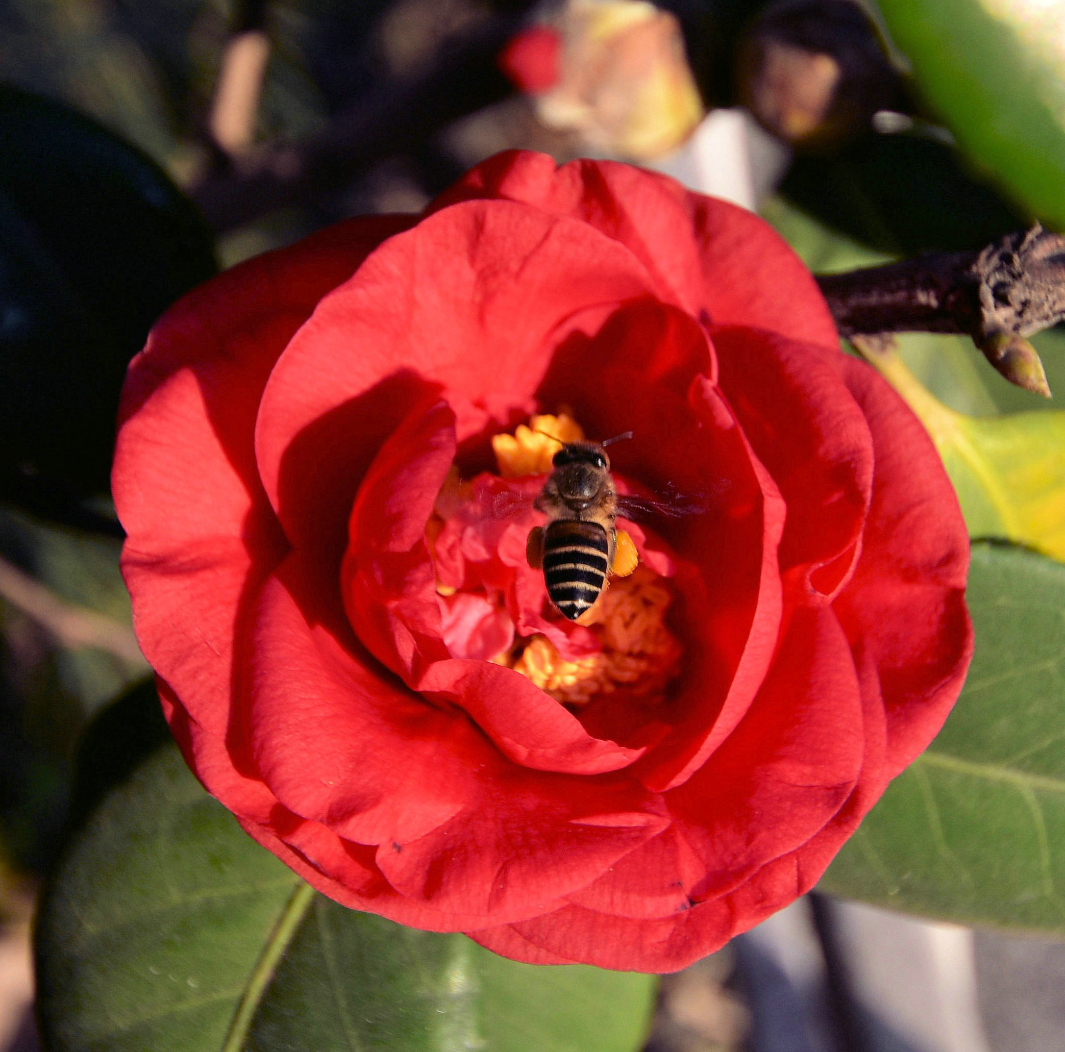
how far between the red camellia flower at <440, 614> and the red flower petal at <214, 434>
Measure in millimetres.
21 millimetres
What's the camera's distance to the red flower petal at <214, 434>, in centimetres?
10.4 centimetres
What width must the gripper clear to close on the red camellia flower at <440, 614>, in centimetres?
6.2 centimetres
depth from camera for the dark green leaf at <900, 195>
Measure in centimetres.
15.2 centimetres
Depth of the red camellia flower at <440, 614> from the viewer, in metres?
0.102 metres
